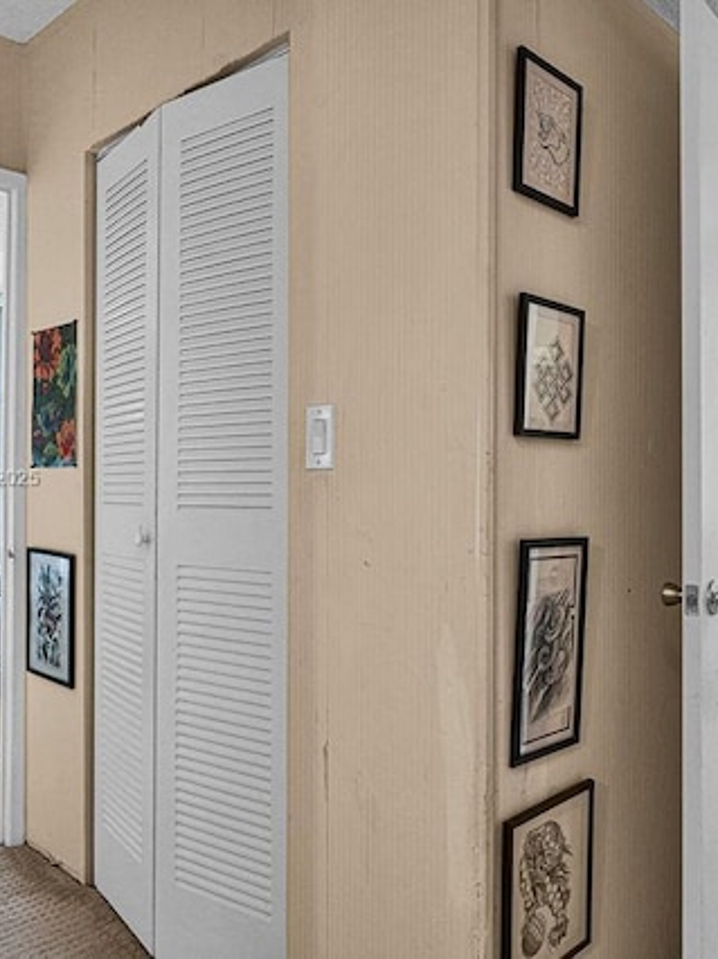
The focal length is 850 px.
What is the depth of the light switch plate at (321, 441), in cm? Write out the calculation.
Edges: (320, 404), (319, 470)
Actual span ≈ 12.5 cm
Span in the image = √((320 − 319)² + (470 − 404)²) = 66 px
Distance = focal length × actual span / span in the image = 850 × 12.5 / 66 = 161.0 cm
